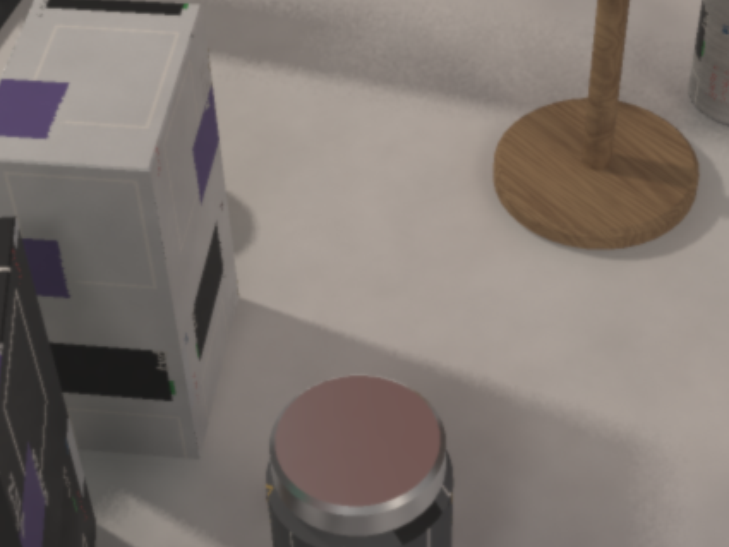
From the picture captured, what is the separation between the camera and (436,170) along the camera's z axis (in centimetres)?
80.6

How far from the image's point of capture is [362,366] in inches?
28.31

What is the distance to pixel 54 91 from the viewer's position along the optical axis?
59.4 centimetres

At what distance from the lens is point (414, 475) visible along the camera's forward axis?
19.81 inches

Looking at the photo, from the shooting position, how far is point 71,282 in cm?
61.2

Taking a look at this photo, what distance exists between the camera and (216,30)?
2.916ft

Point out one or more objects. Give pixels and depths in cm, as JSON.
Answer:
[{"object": "box", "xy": [117, 213], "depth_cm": 58.1}]

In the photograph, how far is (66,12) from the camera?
62.7 cm

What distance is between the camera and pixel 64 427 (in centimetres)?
60.1

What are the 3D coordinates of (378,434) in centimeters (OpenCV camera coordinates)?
(0.4, 5.2, 51.5)

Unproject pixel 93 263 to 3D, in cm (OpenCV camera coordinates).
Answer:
(-10.1, -0.4, 60.2)
